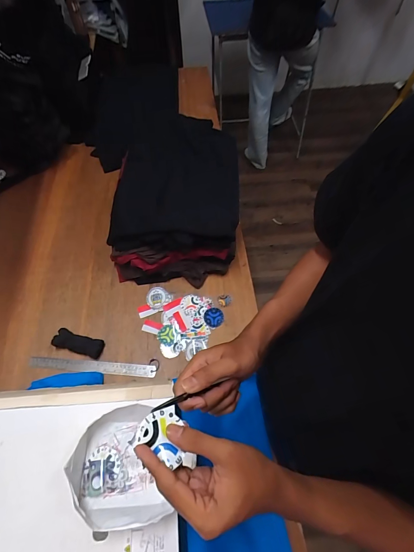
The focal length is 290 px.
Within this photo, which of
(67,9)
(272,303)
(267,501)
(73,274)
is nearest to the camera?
(267,501)

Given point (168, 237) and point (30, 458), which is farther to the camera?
point (168, 237)

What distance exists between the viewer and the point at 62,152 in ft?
3.672

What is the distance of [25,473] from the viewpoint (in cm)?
48.8

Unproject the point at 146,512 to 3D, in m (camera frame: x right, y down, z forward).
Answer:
(-0.091, 0.355, 0.433)

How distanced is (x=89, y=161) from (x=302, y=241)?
1346 mm

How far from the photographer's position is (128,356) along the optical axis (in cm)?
74.3

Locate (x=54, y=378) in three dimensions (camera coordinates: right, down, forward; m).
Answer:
(-0.375, 0.253, 0.707)

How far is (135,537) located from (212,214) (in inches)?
28.71

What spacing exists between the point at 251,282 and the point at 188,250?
0.214m

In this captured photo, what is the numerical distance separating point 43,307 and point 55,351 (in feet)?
0.458

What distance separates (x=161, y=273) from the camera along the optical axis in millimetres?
834

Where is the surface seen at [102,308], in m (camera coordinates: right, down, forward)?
(-0.292, 0.091, 0.804)

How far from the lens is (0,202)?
986mm

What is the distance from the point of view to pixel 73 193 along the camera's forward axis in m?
1.002

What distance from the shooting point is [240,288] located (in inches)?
33.09

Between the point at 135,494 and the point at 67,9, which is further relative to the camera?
the point at 67,9

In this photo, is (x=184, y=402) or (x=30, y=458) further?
(x=30, y=458)

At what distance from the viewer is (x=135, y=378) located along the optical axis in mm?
717

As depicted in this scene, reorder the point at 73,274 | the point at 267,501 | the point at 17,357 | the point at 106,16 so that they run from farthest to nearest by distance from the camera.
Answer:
the point at 106,16 → the point at 73,274 → the point at 17,357 → the point at 267,501

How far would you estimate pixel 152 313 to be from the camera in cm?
80.3

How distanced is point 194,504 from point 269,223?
73.21 inches

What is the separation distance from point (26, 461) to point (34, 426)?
0.054 metres
